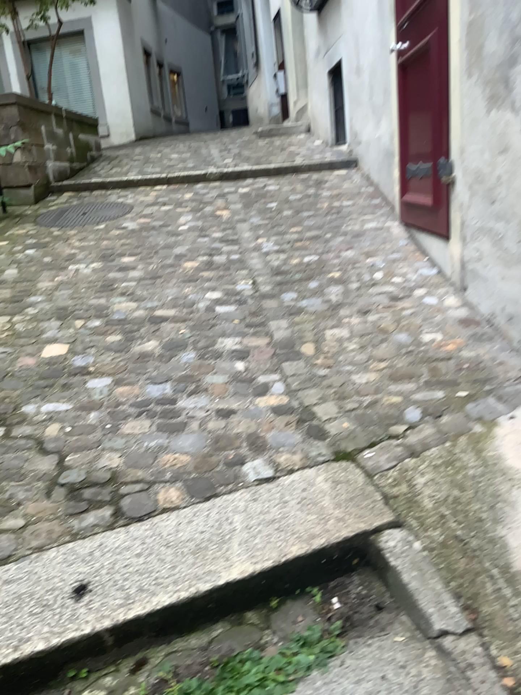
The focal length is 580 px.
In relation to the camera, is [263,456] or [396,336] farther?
[396,336]

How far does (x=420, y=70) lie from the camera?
2715mm

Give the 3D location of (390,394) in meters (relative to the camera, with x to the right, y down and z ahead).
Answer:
(0.46, 0.19, 2.03)

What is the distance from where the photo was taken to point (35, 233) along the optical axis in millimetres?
4199

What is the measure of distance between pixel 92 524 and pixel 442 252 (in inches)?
74.3

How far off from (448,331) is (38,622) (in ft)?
5.84

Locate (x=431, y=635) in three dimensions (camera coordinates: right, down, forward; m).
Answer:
(0.36, 0.63, 1.22)

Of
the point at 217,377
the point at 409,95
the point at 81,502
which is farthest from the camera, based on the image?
the point at 409,95

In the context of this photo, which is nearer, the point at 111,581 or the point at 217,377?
the point at 111,581

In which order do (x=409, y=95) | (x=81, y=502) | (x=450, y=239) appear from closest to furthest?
1. (x=81, y=502)
2. (x=450, y=239)
3. (x=409, y=95)

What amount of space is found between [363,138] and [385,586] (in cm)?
369

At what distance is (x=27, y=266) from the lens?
3488 millimetres

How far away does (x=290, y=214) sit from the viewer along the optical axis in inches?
167

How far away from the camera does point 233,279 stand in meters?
3.14

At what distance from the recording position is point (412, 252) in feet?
10.5

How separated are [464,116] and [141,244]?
2245 millimetres

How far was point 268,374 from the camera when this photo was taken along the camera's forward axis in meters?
2.25

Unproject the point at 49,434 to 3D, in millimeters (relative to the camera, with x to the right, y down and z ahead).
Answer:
(-711, 319, 1946)

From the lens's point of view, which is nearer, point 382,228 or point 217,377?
point 217,377

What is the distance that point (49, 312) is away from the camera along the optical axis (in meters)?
2.85

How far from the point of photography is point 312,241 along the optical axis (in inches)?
143

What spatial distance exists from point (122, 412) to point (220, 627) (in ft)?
3.00

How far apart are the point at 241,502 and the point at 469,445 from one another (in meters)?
0.71
